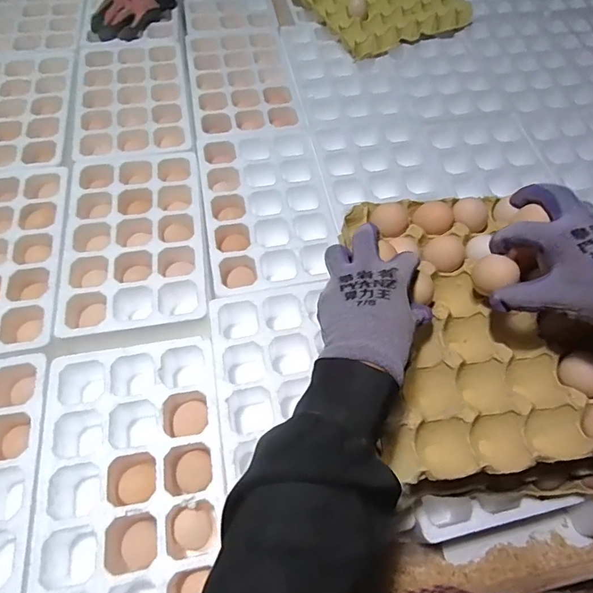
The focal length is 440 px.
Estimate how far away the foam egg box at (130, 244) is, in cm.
63.4
